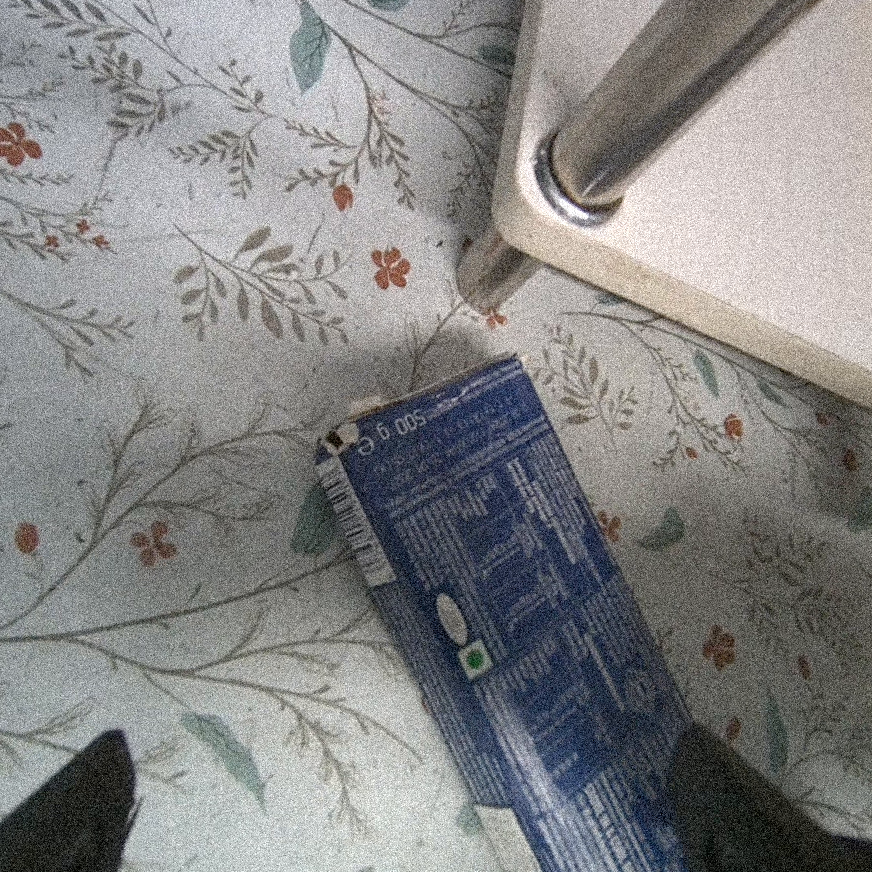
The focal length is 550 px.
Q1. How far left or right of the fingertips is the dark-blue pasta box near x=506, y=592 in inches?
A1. right 1.3

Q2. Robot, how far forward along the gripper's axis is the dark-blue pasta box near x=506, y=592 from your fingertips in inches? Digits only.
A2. 2.6

